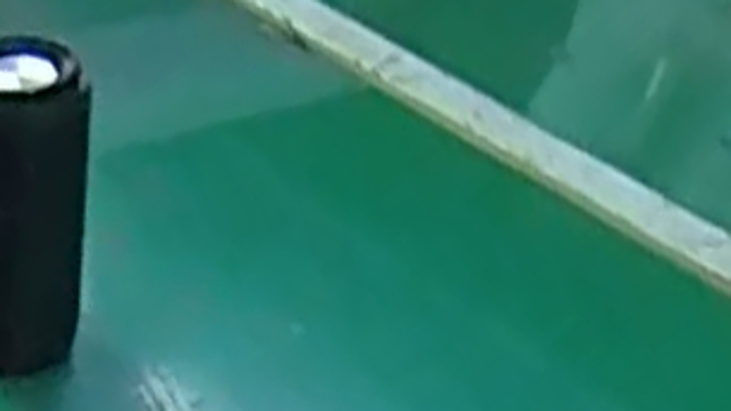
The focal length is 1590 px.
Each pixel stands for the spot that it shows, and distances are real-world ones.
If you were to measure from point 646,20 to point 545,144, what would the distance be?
0.513m

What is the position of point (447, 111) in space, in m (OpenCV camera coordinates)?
(0.051, -0.059, 1.005)

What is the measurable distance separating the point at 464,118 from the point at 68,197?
15.27 inches

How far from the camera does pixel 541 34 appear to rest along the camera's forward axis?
155.7 centimetres

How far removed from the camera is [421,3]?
163.4 centimetres

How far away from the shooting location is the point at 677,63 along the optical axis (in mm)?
1459

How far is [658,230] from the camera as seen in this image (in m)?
0.930

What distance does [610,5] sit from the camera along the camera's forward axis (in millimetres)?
1499

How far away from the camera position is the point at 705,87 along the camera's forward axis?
1443 millimetres

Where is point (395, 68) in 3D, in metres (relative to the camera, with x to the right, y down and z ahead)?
(0.019, -0.089, 1.040)

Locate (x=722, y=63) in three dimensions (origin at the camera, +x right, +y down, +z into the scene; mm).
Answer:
(309, -124, 1431)

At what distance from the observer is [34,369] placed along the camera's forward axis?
70.8 cm

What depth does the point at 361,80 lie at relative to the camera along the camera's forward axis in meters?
1.019

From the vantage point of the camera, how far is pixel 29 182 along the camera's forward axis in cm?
66.8
